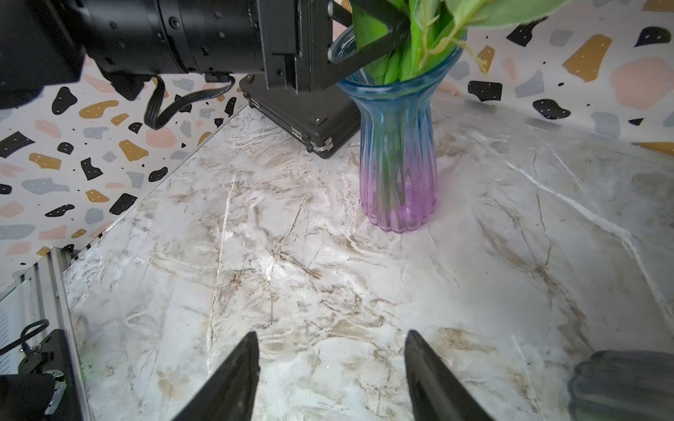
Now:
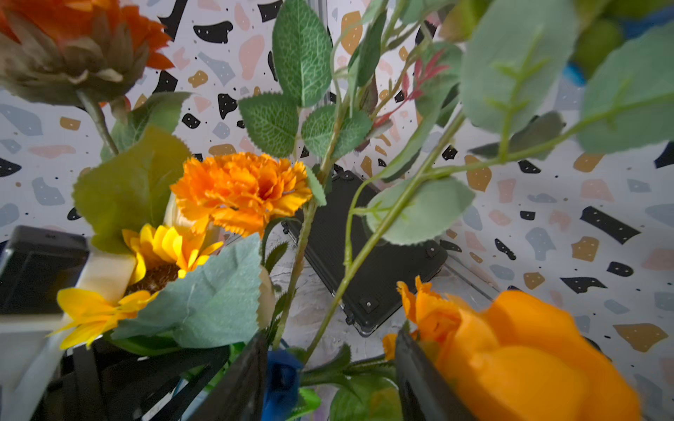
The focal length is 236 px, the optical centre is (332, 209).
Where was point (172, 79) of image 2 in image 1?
out of view
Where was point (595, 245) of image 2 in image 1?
out of view
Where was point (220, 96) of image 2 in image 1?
out of view
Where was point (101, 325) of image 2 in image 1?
out of view
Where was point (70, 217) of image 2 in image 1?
[54, 111]
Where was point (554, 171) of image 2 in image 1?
out of view
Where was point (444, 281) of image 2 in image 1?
hidden
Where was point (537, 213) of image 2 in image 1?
out of view
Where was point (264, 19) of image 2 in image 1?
out of view
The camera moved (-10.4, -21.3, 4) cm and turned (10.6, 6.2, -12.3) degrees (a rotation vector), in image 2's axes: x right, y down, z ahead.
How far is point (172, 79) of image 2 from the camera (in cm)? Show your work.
Match in image 1: out of view, so can't triangulate
Estimated depth ≈ 37.6 cm
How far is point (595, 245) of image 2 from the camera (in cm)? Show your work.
Match in image 1: out of view, so can't triangulate
Estimated depth ≈ 31.6 cm
